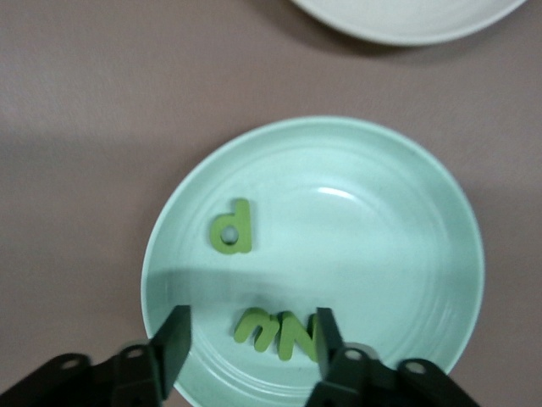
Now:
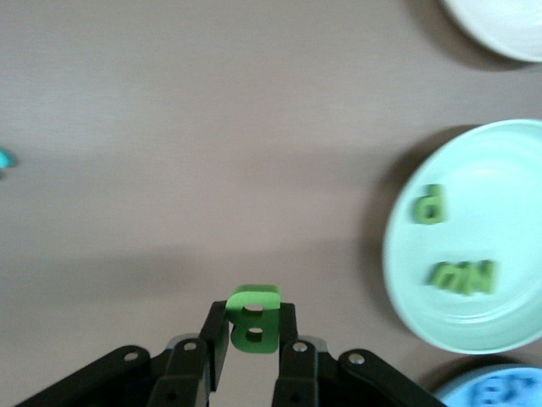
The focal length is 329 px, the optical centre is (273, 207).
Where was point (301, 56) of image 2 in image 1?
out of view
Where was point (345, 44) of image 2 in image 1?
out of view
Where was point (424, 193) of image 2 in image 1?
[228, 209]
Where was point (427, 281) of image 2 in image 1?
[230, 331]
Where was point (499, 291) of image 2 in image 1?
hidden
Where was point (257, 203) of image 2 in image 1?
out of view
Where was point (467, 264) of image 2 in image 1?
[286, 316]
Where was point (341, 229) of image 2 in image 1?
[112, 242]
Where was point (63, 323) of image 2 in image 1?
out of view
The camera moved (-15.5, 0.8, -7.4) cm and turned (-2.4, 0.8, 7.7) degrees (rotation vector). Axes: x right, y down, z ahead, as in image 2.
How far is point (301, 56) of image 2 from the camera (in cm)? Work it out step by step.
In image 1: out of view, so can't triangulate
Depth by eye ≈ 24.2 cm
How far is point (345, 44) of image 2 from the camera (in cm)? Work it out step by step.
In image 1: out of view, so can't triangulate
Depth by eye ≈ 24.5 cm
